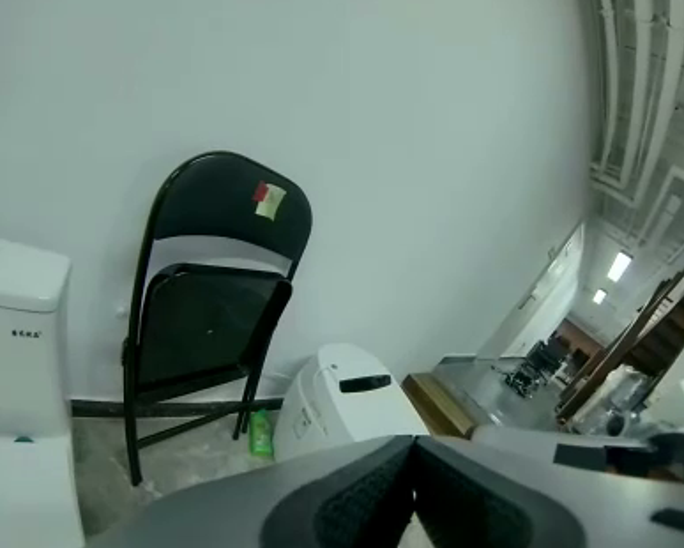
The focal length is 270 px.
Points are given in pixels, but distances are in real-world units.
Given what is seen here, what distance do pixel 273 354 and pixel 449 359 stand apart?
1.795 m

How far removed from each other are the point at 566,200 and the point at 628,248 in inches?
64.22

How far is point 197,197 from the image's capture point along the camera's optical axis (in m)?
0.547

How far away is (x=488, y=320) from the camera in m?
2.254

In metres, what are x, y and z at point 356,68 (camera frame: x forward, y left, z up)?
(0.655, -0.011, 0.564)

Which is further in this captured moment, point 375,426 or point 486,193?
point 486,193

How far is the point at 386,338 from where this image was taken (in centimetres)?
146.8

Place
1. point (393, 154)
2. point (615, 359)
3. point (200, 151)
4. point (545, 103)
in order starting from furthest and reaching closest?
point (615, 359)
point (545, 103)
point (393, 154)
point (200, 151)

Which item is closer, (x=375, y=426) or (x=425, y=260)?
(x=375, y=426)

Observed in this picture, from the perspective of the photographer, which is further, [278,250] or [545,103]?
[545,103]

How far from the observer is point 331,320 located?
115.8 cm

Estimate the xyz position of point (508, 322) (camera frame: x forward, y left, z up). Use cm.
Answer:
(268.4, -193.2, -55.4)

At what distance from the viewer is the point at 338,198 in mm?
866

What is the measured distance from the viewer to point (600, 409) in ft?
5.269

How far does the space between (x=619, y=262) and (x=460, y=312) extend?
10.169 feet

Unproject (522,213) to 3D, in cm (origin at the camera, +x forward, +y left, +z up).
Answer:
(150.4, -117.2, 44.3)

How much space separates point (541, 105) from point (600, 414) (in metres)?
2.755

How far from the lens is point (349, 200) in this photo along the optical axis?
0.889m

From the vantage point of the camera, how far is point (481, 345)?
8.497 feet

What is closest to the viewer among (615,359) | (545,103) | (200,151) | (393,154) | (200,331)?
(200,151)

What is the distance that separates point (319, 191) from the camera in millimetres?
822

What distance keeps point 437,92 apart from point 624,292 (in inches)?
218.91

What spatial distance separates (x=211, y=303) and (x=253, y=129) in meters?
0.445
